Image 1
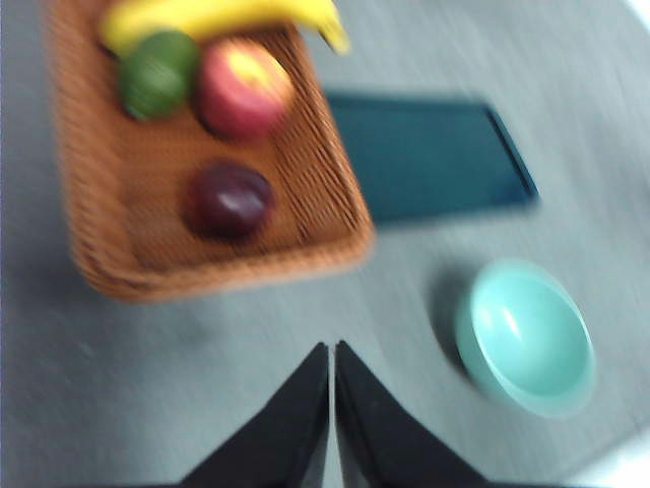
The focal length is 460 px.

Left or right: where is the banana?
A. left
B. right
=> A. left
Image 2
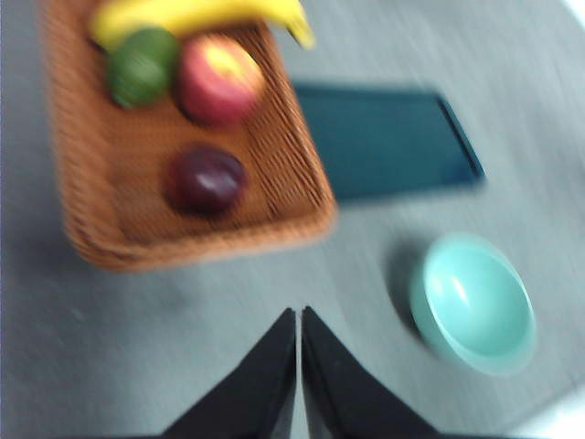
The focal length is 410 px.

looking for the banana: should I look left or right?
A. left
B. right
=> A. left
